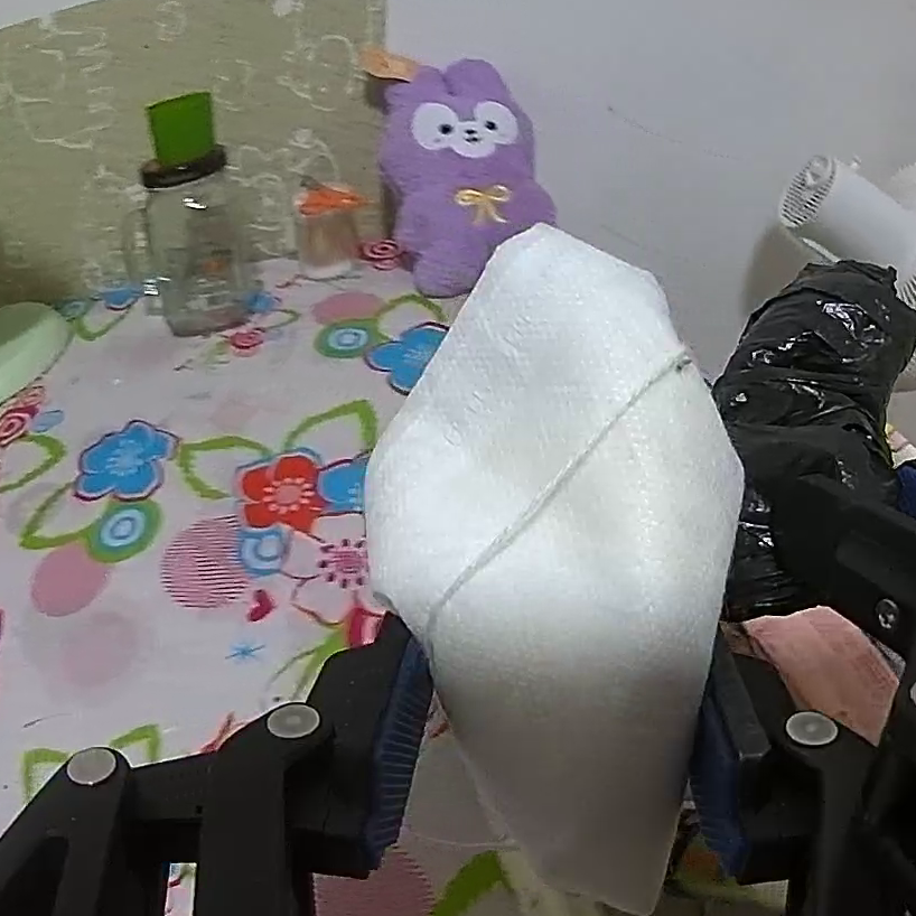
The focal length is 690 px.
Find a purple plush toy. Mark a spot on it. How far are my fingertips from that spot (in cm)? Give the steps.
Where the fingertips would meet: pixel (544, 596), depth ≈ 13.1 cm
Purple plush toy: pixel (455, 157), depth ≈ 54.0 cm
Forward = object depth - fingertip depth = 54.0 - 13.1 = 40.9 cm
Right of the fingertips ≈ -7.5 cm
Down from the fingertips ≈ -24.9 cm
Straight-line distance = √(forward² + right² + down²) = √(40.9² + (-7.5)² + (-24.9)²) = 48.5 cm
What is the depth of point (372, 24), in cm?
54.7
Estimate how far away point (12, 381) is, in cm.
44.0
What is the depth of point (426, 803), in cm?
23.4
